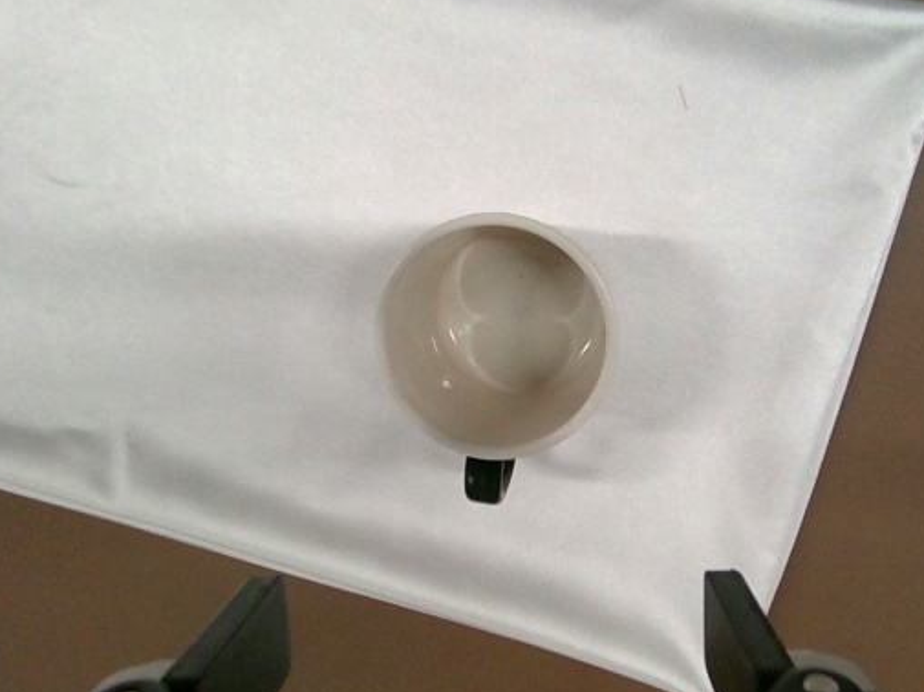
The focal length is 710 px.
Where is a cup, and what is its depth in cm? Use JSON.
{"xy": [496, 312], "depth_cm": 35.3}
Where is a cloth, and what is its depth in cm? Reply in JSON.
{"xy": [233, 88], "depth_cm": 35.2}
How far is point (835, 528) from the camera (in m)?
0.352
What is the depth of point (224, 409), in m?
0.373
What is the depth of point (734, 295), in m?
0.341
